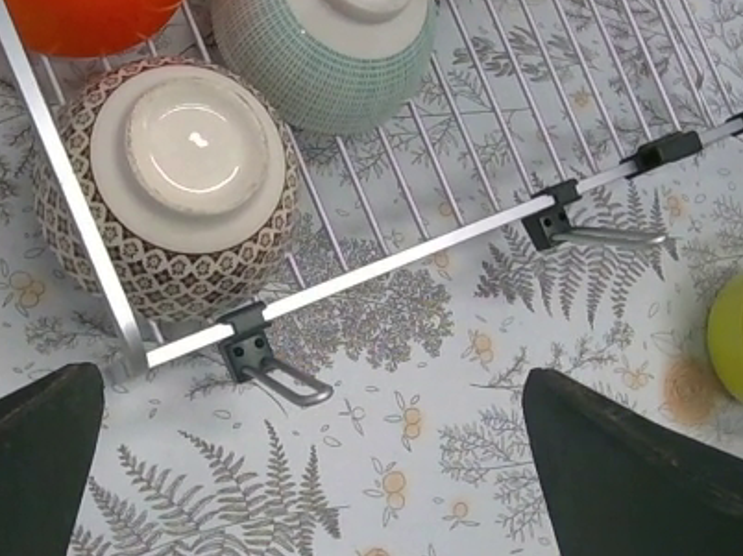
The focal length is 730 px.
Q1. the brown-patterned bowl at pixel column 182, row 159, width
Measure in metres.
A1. Approx. 0.080 metres.

